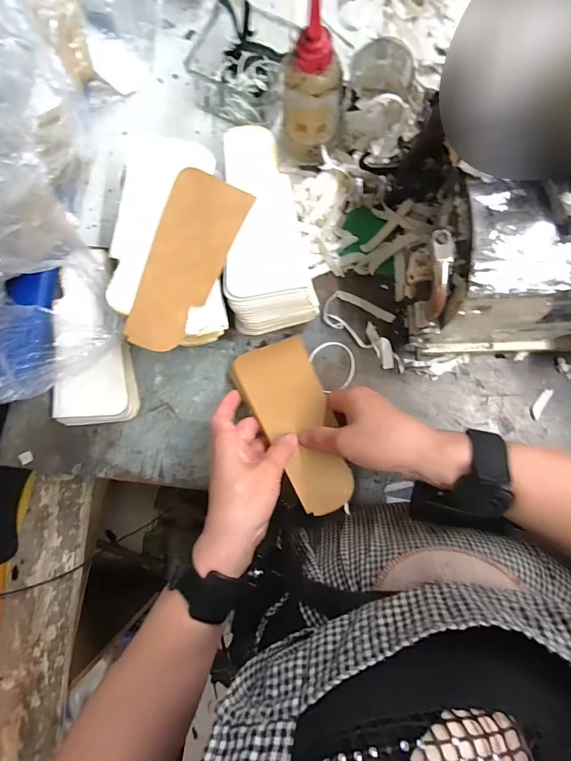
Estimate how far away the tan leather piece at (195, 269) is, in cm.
35.1
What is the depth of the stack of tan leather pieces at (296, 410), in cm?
36.6
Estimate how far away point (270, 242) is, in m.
0.361
